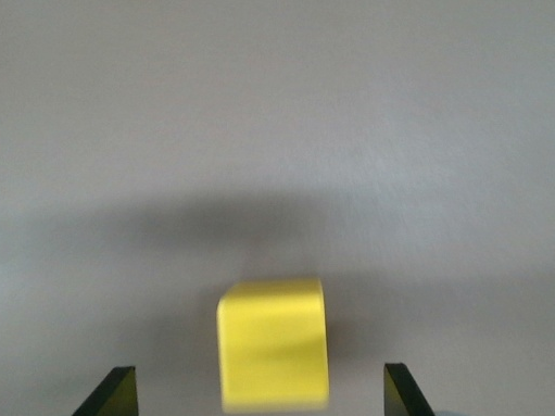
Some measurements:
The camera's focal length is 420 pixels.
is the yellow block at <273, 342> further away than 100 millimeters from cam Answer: yes
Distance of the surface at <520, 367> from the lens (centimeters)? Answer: 22.9
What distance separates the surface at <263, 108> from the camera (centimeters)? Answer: 23.8
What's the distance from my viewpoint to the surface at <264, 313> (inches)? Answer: 7.6
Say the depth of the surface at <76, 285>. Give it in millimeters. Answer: 245
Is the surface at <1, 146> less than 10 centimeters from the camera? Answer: no
